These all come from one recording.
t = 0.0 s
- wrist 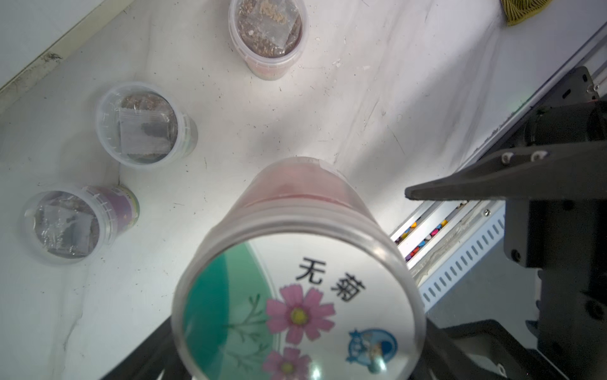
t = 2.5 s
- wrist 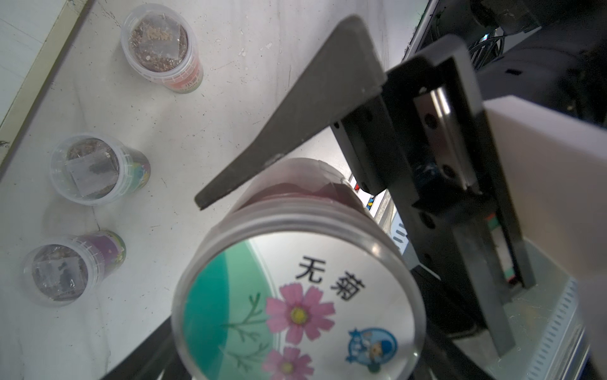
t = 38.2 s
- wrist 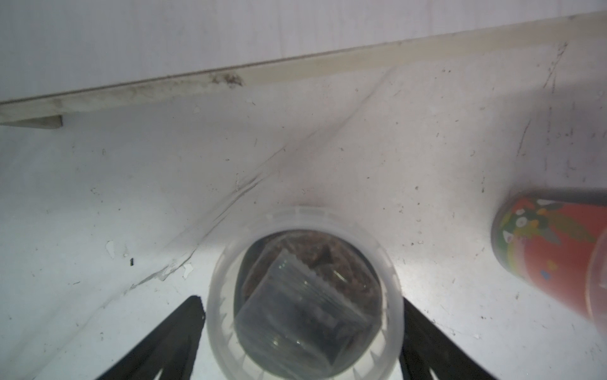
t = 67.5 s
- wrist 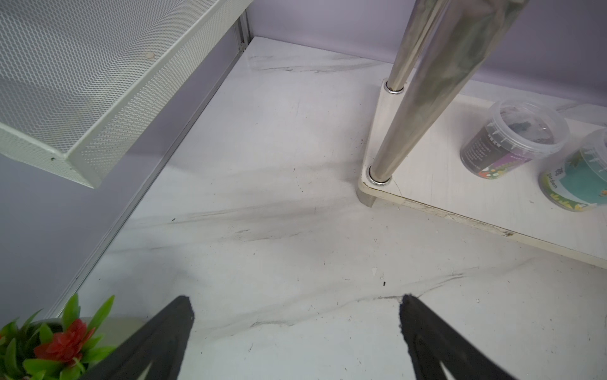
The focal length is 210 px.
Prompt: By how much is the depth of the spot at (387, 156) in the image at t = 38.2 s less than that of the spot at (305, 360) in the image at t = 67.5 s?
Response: 4.0 inches

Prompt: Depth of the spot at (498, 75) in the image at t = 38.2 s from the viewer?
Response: 4.8 inches

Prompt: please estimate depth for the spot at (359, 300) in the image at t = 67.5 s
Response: 10.1 inches

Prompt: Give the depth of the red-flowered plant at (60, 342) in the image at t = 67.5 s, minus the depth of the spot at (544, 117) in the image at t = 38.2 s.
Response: 1.0 inches

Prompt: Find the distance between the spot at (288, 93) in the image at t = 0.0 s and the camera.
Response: 10.1 inches

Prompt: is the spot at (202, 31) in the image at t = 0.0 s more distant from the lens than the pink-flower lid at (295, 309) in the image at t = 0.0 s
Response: yes

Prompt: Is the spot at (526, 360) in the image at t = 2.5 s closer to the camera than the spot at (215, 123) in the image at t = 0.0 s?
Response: no

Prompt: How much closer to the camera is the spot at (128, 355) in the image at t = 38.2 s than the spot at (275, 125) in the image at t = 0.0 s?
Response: 7.7 inches

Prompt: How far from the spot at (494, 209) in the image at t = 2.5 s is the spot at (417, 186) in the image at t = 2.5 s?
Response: 1.1 inches

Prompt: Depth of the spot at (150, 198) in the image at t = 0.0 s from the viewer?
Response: 9.7 inches

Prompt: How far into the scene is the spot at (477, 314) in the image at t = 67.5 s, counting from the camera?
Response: 9.9 inches

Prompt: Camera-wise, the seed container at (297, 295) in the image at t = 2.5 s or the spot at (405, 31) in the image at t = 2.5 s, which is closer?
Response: the seed container at (297, 295) in the image at t = 2.5 s

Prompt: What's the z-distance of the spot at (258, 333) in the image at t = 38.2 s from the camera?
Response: 3.1 inches

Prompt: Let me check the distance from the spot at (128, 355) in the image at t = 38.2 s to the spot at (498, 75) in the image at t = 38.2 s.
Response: 8.0 inches

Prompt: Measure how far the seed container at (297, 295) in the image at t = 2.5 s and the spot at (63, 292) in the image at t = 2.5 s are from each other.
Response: 11.6 inches

